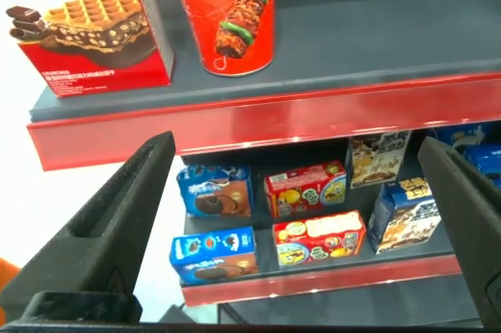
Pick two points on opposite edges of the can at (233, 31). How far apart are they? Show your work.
Physical size ≈ 6.2 cm
Opposite edges: (193, 31), (274, 31)
Size in the image = 274 - 193 = 81 px
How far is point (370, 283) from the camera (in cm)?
57.5
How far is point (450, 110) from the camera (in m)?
0.255
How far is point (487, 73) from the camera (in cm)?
24.7
